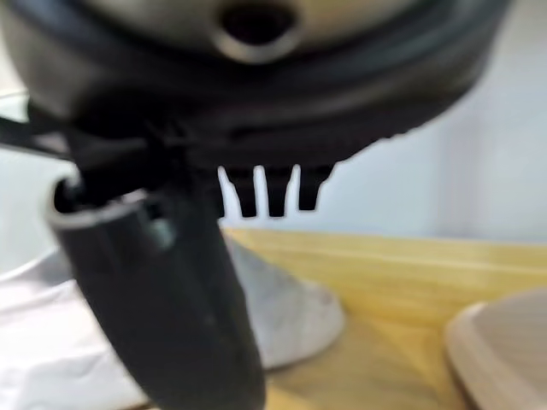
- How much farther off is the spot at (275, 310) than the spot at (127, 206)? Reply in plain English.
- The distance from the camera to the spot at (275, 310) minus the distance to the spot at (127, 206) comes out to 11.4cm.
- Hey, which is nearer the camera, the spot at (497, 55) or the spot at (273, 162)? Reply in plain English.
- In the depth comparison of the spot at (497, 55) and the spot at (273, 162), the closer one is the spot at (273, 162).
- Depth reading at the spot at (258, 313)? Reply in plain English.
- The z-distance from the camera to the spot at (258, 313) is 15.2cm.
- How far back from the lens is the spot at (258, 372)? Reply in plain English.
- Along the camera's viewing axis, the spot at (258, 372) is 8.2cm out.
- What's the as-the-crow-flies distance from the spot at (258, 313) to the spot at (258, 372)? Reply in plain English.
- The segment joining the spot at (258, 313) and the spot at (258, 372) has a length of 7.1cm.
- How far into the scene is the spot at (326, 299), counting from the camera? Reply in plain English.
- The photo places the spot at (326, 299) at a depth of 18.8cm.
